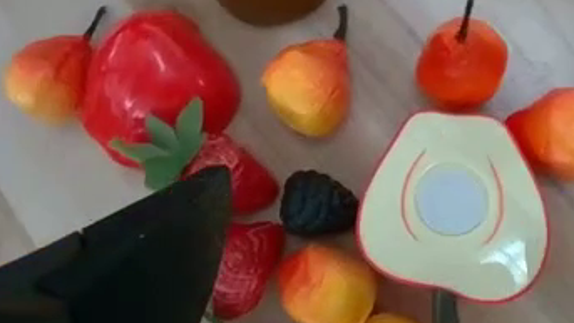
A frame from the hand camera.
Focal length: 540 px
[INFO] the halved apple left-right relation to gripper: Right
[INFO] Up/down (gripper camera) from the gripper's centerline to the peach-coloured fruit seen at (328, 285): Down
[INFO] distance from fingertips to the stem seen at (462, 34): 7 centimeters
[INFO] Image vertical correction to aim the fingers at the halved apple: Down
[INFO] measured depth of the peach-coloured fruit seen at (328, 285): 17 centimeters
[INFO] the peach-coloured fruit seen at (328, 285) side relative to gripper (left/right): Left
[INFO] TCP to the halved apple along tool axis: 4 centimeters
